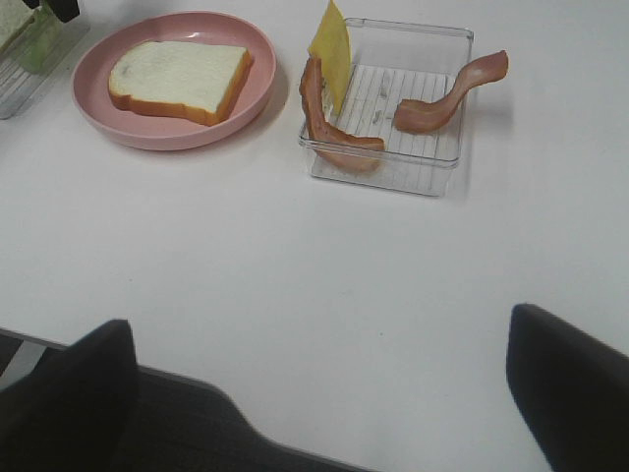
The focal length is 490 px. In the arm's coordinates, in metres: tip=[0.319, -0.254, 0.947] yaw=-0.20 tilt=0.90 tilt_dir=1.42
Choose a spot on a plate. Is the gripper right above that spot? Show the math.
Plate: pixel (155, 133)
Where the gripper would land: (323, 445)
Error right in the picture ≈ -0.158 m
Error up in the picture ≈ 0.275 m
Picture right, in the arm's axes = (cos(yaw), sin(yaw)) = (cos(-0.20), sin(-0.20)) = (0.980, -0.199)
Picture up, in the arm's axes = (-sin(yaw), cos(yaw)) = (0.199, 0.980)
Move = error right × picture right + error up × picture up = -0.158 × (0.980, -0.199) + 0.275 × (0.199, 0.980) = (-0.100, 0.301) m
Target = tip + move = (0.319, -0.254) + (-0.100, 0.301) = (0.219, 0.047) m
Length of the move = √((-0.100)² + 0.301²) = 0.317 m
Lined up (within 0.02 m)? 0.317 ≥ 0.02, so no
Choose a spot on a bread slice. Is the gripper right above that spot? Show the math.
Bread slice: pixel (180, 79)
Where the gripper would land: (323, 445)
Error right in the picture ≈ -0.138 m
Error up in the picture ≈ 0.331 m
Picture right, in the arm's axes = (cos(yaw), sin(yaw)) = (cos(-0.20), sin(-0.20)) = (0.980, -0.199)
Picture up, in the arm's axes = (-sin(yaw), cos(yaw)) = (0.199, 0.980)
Move = error right × picture right + error up × picture up = -0.138 × (0.980, -0.199) + 0.331 × (0.199, 0.980) = (-0.069, 0.352) m
Target = tip + move = (0.319, -0.254) + (-0.069, 0.352) = (0.250, 0.098) m
Length of the move = √((-0.069)² + 0.352²) = 0.359 m
Lined up (within 0.02 m)? 0.359 ≥ 0.02, so no
